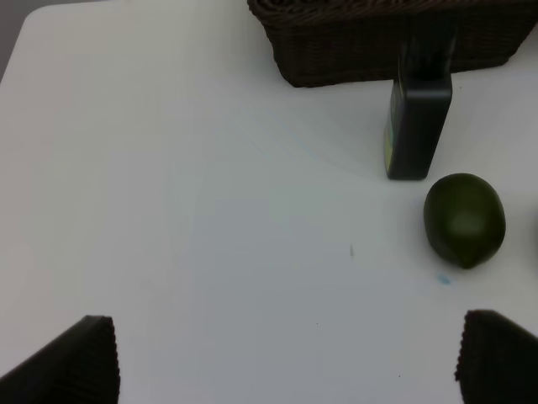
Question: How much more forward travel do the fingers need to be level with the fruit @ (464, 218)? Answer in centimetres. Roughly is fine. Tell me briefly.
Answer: 23 centimeters along the approach axis.

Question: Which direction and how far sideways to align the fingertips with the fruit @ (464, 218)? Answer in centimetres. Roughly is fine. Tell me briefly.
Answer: 14 centimeters to the right, approximately.

